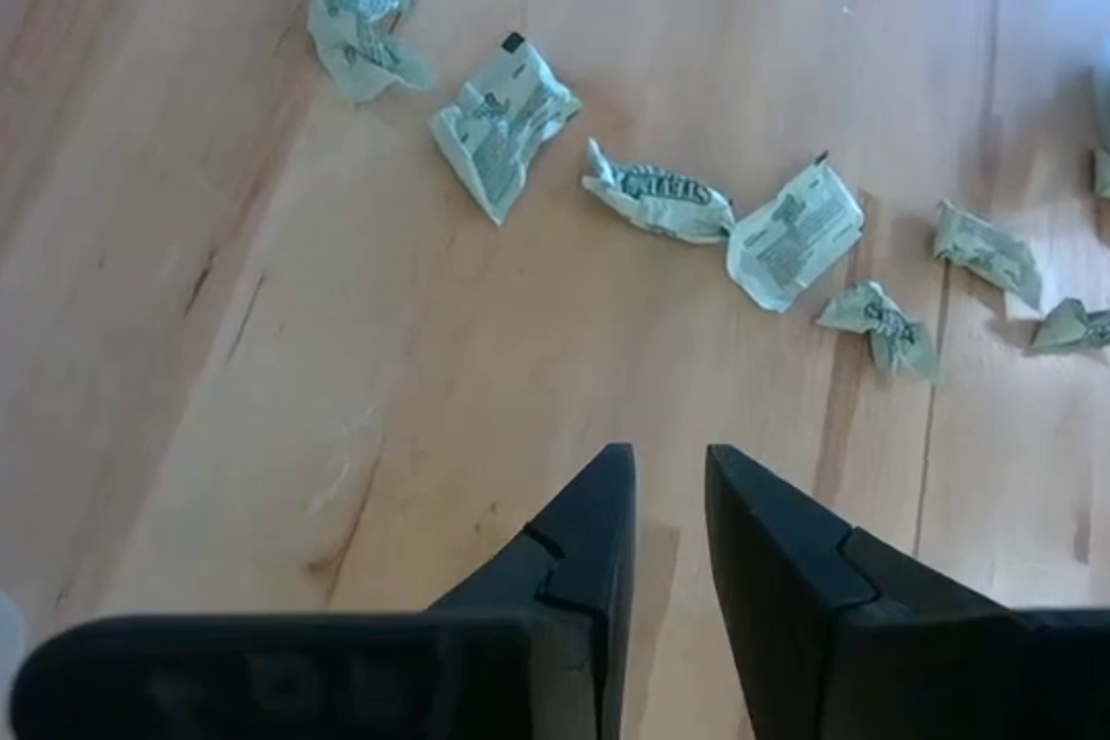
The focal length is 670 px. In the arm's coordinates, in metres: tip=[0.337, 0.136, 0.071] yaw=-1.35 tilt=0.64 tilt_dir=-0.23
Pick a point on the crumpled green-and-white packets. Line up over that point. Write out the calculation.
Crumpled green-and-white packets: at (506, 118)
Spot straight below the gripper: (565, 492)
Error right in the image ~ -0.022 m
Error up in the image ~ 0.105 m
Image right, in the arm's axes = (cos(yaw), sin(yaw)) = (cos(-1.35), sin(-1.35)) = (0.219, -0.976)
Image up, in the arm's axes = (-sin(yaw), cos(yaw)) = (0.976, 0.219)
Move = error right * image right + error up * image up = -0.022 * (0.219, -0.976) + 0.105 * (0.976, 0.219) = (0.098, 0.044) m
New position = tip + move = (0.337, 0.136) + (0.098, 0.044) = (0.435, 0.180) m
Length of the move = sqrt(0.098**2 + 0.044**2) = 0.107 m
Lined up already (within 0.02 m)? 0.107 >= 0.02, so no
